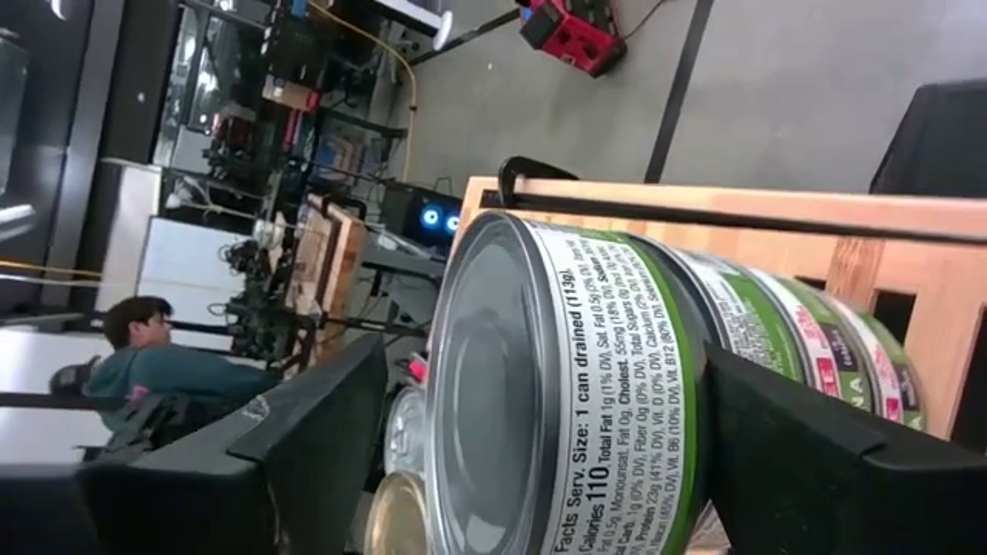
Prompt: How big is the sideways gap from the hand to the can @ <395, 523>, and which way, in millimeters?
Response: left by 62 mm

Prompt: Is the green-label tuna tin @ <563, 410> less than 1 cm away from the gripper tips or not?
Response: no

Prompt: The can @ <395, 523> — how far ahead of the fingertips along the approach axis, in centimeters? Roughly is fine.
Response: ~11 cm

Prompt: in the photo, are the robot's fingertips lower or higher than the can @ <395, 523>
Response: higher

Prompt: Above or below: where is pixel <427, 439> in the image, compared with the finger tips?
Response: below

